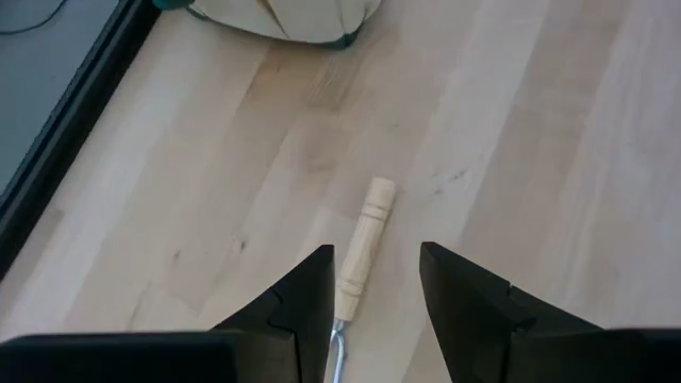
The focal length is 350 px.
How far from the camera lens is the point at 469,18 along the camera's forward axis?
25.6 cm

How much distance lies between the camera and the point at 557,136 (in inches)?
8.95

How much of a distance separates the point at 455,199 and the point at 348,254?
0.080 metres

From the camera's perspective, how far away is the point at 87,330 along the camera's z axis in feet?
0.797

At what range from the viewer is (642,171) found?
0.215m

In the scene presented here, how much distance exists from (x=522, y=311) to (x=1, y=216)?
352 millimetres

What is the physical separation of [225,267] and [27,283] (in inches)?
6.31

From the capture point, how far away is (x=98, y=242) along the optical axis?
26.0 cm

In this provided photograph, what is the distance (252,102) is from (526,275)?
0.227m

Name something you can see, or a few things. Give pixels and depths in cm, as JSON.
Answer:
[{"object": "wooden-handled metal rake", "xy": [361, 254], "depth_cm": 22.1}]

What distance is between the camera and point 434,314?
9.3 cm

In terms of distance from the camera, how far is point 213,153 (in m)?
0.262

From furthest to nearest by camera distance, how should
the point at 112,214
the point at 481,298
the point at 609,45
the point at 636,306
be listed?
the point at 112,214 > the point at 609,45 > the point at 636,306 > the point at 481,298

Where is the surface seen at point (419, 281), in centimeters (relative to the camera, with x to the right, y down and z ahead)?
(4.9, 5.5, 22.0)

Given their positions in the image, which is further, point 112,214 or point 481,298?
point 112,214

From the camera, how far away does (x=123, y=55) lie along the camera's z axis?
28.8 cm

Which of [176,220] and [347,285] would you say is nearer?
[347,285]

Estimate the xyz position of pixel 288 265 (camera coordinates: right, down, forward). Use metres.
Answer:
(-0.037, 0.048, 0.234)
